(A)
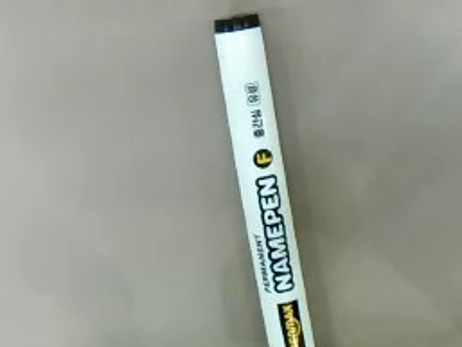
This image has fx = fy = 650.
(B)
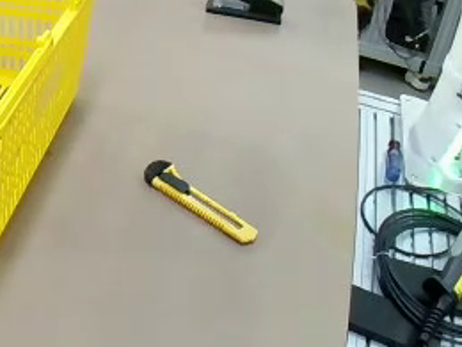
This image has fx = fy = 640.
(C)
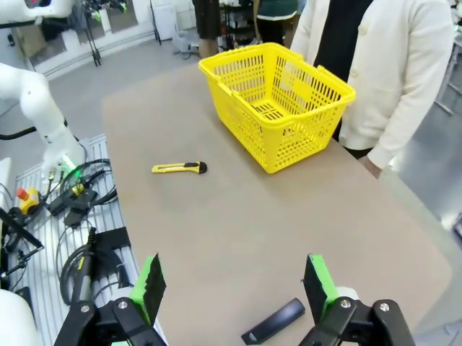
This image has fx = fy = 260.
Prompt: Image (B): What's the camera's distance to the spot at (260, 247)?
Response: Around 0.655 m

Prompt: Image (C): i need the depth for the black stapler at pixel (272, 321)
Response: Around 0.373 m

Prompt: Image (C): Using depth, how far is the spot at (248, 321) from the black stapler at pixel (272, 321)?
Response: Around 0.062 m

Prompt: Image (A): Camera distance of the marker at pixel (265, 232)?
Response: Around 0.144 m

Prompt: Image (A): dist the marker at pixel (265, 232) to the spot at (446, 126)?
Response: Around 0.047 m

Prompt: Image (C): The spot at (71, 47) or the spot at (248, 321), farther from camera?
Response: The spot at (71, 47)

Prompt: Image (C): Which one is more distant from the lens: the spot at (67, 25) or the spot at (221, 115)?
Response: The spot at (67, 25)

